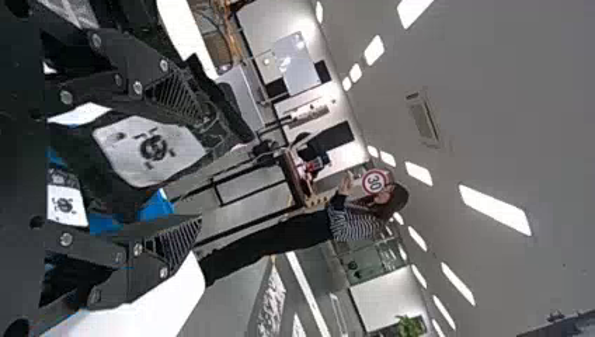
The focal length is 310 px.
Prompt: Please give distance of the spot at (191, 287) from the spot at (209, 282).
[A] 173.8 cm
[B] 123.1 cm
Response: A

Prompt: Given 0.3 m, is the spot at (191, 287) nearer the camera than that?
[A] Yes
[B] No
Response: B

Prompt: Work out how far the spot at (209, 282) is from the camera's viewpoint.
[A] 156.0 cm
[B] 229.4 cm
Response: B

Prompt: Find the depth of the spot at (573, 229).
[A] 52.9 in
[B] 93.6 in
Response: B

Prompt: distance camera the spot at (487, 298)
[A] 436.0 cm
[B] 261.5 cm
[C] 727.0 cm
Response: A

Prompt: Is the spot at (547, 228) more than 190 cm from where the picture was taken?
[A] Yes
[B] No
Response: A

